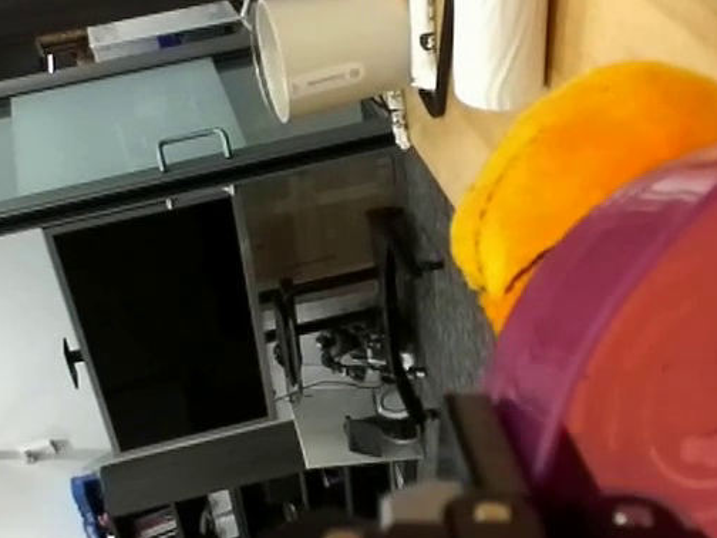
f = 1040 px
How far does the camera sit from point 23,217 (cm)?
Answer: About 395.2 cm.
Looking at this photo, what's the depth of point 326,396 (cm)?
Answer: About 532.5 cm.
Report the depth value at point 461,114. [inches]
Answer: About 31.5 in.
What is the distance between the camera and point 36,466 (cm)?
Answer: About 505.2 cm.
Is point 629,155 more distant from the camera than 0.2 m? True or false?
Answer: True.
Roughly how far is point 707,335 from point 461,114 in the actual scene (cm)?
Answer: About 62.1 cm.
